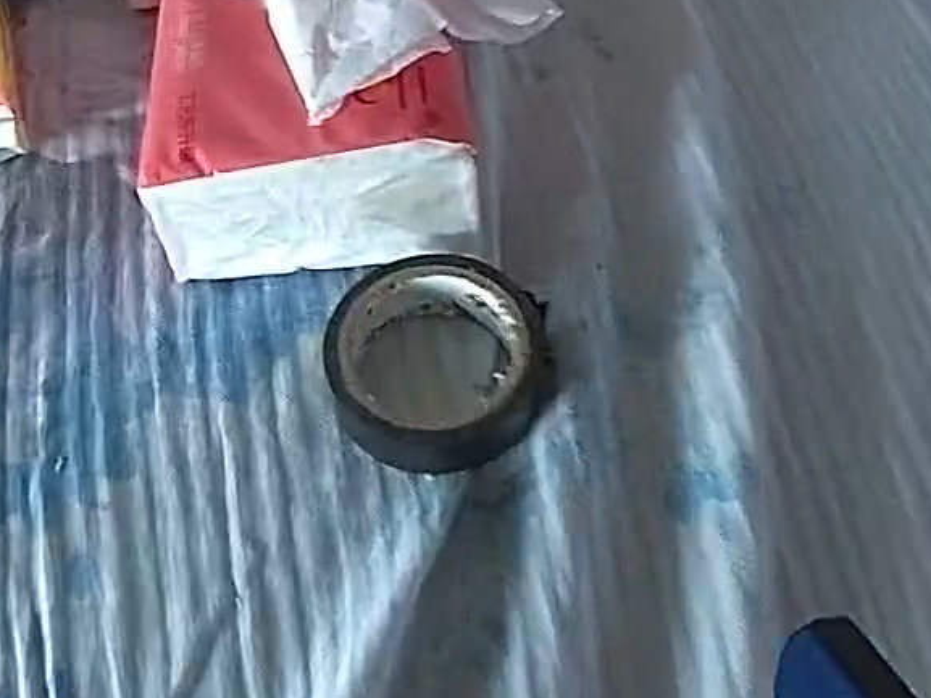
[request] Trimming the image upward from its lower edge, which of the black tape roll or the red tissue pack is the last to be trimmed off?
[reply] The red tissue pack
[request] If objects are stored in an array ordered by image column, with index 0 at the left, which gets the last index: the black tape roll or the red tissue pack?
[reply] The black tape roll
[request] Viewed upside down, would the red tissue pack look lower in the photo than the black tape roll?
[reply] Yes
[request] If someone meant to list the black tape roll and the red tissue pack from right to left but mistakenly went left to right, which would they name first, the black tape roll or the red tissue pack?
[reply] The red tissue pack
